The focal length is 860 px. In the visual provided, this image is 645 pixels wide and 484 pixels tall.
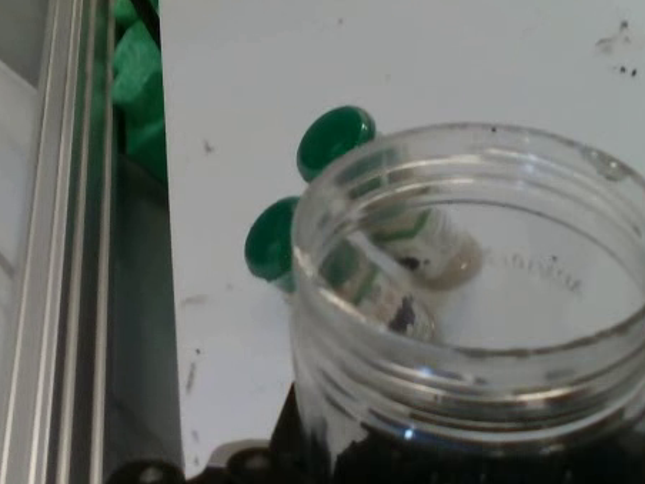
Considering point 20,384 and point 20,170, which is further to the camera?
point 20,170

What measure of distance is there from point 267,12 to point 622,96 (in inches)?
12.69

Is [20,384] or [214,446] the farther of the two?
[20,384]

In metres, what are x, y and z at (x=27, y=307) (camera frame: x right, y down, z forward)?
(-0.233, 0.052, 0.672)

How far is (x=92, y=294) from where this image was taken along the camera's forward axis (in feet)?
2.256

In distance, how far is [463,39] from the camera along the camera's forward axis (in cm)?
50.1

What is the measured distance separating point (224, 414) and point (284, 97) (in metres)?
0.227

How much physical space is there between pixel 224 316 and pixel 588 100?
9.02 inches

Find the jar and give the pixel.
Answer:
(490, 340)

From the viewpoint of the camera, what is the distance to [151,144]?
0.889 metres

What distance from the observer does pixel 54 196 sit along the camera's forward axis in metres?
0.744

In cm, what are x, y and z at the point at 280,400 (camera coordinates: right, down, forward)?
(-2.2, 8.2, 44.1)

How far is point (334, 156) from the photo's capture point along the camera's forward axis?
13.71 inches

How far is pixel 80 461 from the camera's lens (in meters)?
0.576

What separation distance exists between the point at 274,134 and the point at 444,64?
0.125 meters

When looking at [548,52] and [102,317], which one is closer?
[548,52]

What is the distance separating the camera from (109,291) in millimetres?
709

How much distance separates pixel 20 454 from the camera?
575 millimetres
